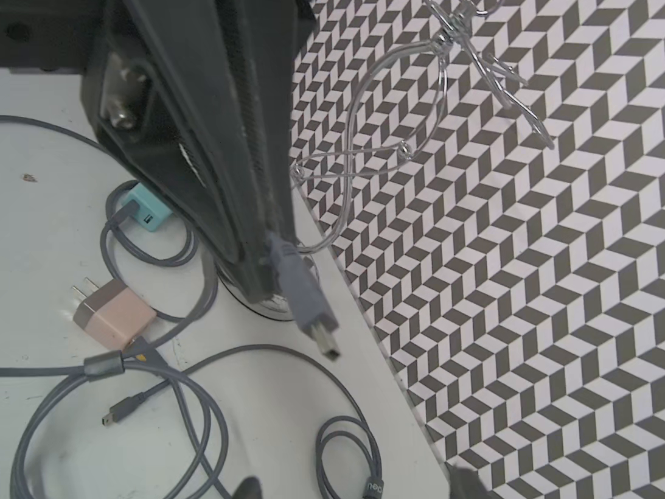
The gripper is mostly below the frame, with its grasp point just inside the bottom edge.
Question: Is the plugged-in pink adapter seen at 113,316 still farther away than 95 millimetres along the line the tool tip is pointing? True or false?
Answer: true

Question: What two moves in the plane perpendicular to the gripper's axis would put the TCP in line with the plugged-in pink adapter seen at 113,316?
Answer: The sideways and vertical offset from the gripper's axis to the plugged-in pink adapter seen at 113,316 is 181 millimetres left and 108 millimetres down.

